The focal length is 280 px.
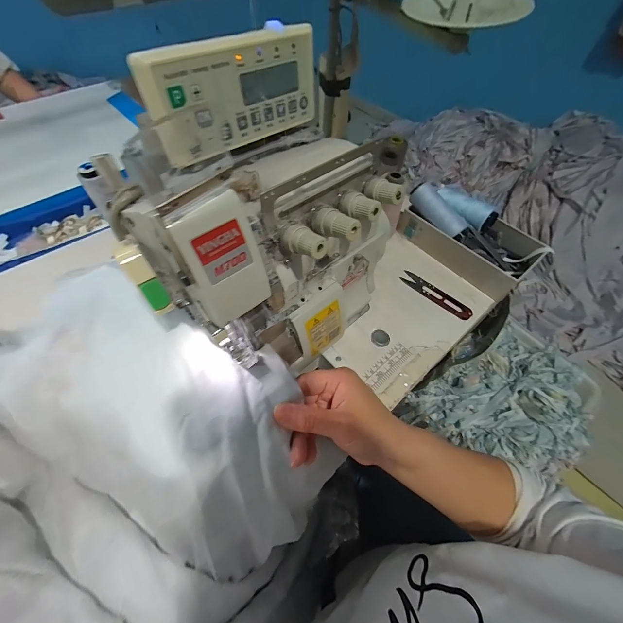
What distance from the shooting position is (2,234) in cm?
57.0

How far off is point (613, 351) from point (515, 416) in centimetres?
115.9

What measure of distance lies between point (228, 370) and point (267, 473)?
0.306 ft

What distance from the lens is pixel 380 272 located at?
1.495 feet

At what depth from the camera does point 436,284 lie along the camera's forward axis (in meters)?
0.46

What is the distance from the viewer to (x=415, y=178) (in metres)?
1.83

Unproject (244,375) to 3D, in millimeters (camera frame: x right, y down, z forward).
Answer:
(-60, 57, 250)

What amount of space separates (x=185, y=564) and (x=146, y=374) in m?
0.17

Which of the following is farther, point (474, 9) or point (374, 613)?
point (474, 9)

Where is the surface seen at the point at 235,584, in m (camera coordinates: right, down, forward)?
(-0.069, 0.248, 0.255)

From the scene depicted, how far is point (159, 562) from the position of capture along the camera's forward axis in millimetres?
240

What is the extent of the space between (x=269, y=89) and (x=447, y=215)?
1.068 feet

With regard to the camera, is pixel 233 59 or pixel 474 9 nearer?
pixel 233 59

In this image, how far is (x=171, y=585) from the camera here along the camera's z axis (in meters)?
0.23

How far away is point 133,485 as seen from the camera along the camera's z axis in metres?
0.22

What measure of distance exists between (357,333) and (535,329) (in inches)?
59.94

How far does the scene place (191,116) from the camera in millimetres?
209

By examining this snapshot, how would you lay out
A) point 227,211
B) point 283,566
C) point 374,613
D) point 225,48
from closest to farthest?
point 227,211, point 225,48, point 374,613, point 283,566

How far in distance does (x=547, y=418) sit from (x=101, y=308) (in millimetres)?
897

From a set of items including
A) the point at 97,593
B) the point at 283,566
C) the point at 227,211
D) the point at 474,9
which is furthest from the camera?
the point at 283,566

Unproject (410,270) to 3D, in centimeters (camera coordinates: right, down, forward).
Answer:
(16.5, -6.7, 46.6)

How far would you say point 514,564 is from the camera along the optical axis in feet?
0.76
